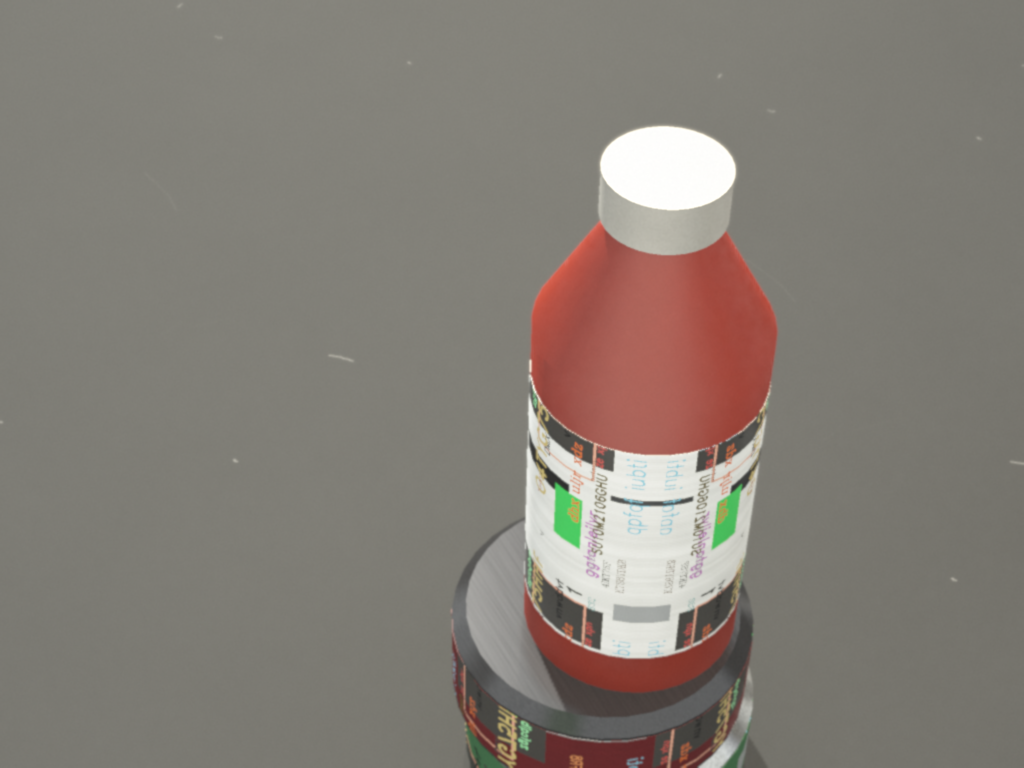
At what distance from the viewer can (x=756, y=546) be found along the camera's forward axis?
642 mm

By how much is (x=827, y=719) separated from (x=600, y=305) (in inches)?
8.39

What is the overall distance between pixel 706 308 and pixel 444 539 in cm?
23.1

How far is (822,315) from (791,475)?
0.284 feet

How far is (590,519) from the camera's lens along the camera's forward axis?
468mm

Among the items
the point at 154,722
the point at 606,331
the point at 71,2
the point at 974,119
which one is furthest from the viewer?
the point at 71,2

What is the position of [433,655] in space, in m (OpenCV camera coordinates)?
(-0.025, 0.087, 0.607)

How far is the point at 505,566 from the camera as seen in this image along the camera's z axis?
54.3cm

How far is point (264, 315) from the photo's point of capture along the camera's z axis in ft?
2.37

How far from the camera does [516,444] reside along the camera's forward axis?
0.68 meters

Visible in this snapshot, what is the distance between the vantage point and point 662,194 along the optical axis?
0.42 meters

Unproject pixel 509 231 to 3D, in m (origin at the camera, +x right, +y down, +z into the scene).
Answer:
(-0.001, -0.061, 0.760)

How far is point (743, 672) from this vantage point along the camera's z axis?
1.724 feet

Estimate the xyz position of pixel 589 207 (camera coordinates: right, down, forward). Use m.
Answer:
(0.031, -0.072, 0.772)

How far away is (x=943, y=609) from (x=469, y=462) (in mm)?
169

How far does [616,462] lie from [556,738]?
3.81 inches

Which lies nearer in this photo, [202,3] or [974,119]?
[974,119]

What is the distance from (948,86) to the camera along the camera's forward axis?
2.742ft

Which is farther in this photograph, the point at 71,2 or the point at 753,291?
the point at 71,2

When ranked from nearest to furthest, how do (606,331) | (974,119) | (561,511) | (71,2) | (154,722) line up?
(606,331) < (561,511) < (154,722) < (974,119) < (71,2)

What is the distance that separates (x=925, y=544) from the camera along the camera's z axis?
64.4cm

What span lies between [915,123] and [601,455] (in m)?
0.41

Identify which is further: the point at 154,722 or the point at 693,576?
the point at 154,722
